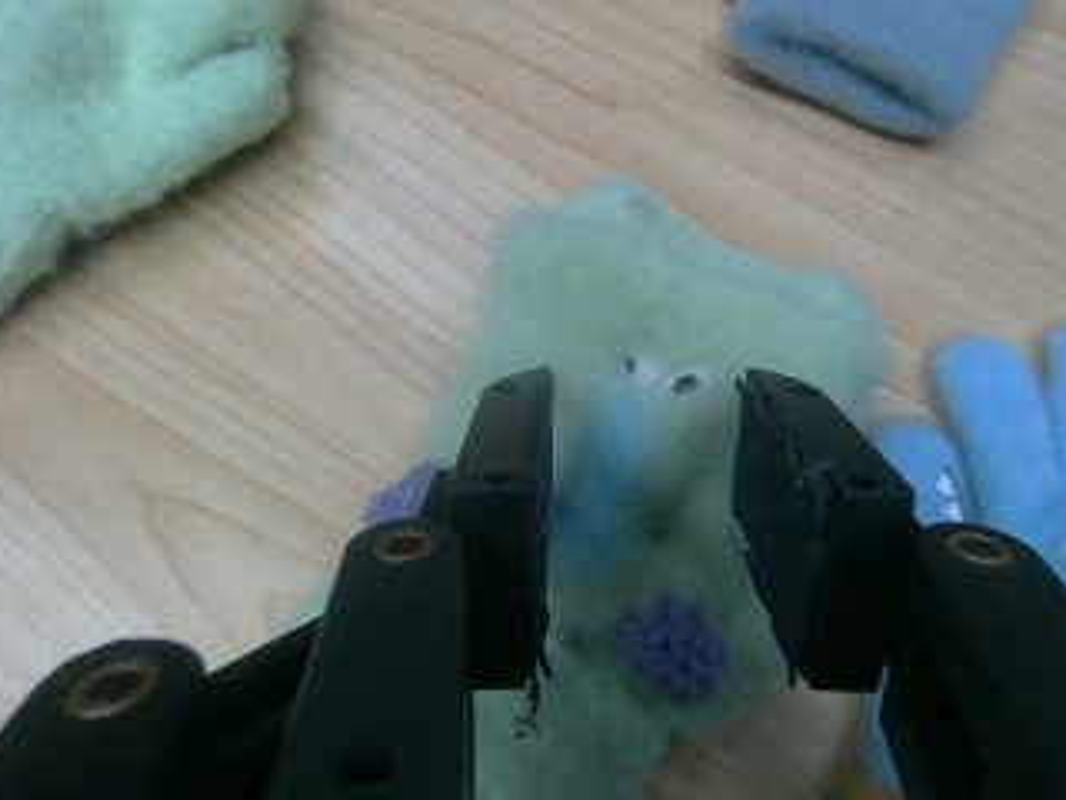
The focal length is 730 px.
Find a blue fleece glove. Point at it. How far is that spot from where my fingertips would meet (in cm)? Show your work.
Where the fingertips would meet: pixel (632, 441), depth ~ 11.2 cm
Blue fleece glove: pixel (887, 58), depth ~ 15.4 cm
Ahead = object depth - fingertip depth = 15.4 - 11.2 = 4.2 cm
Right of the fingertips ~ 5.8 cm
Down from the fingertips ~ -7.9 cm
Straight-line distance = sqrt(ahead**2 + right**2 + down**2) = sqrt(4.2**2 + 5.8**2 + (-7.9)**2) = 10.7 cm
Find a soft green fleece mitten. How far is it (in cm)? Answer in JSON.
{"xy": [58, 105], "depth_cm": 13.9}
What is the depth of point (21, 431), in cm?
13.4
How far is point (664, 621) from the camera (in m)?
0.095
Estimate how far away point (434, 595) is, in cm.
6.1
